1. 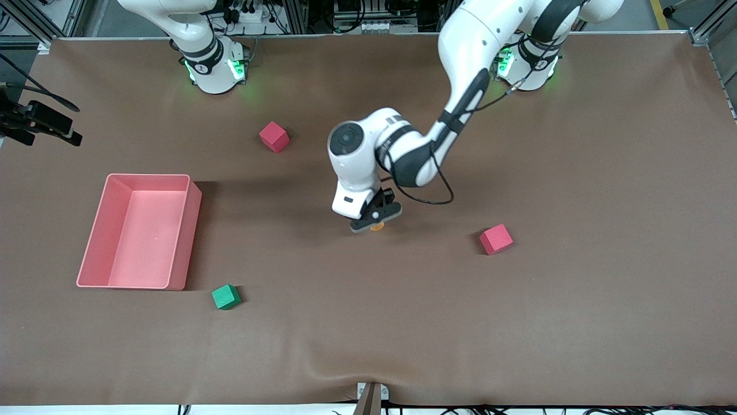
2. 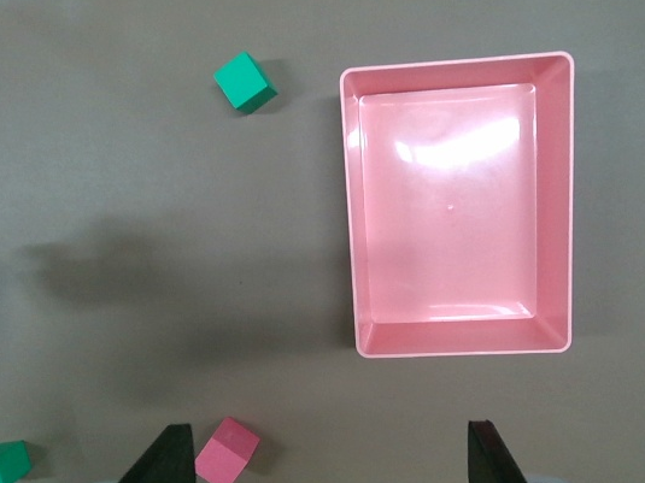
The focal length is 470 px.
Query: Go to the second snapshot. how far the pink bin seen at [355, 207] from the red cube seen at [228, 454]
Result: About 0.373 m
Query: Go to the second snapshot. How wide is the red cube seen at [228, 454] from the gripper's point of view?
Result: About 0.060 m
